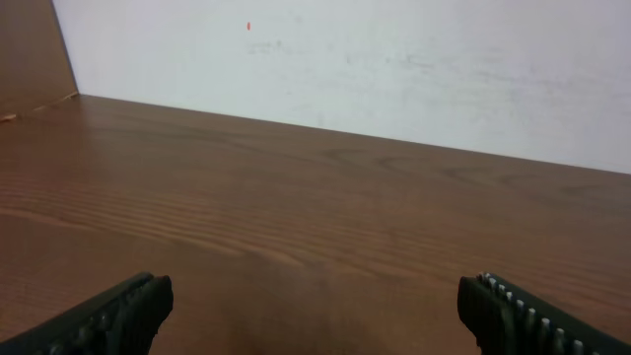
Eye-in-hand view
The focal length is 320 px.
**Question:** I need to know if the spot at pixel (520, 202) is closer than 29 centimetres to the camera. (yes/no)
**Answer:** No

**Question:** Distance of the brown upright panel at (30, 48) from the lens?
**Answer:** 53.9 centimetres

**Question:** Depth estimate for the plain white wall at (395, 59), please.
**Answer:** 54.4 centimetres

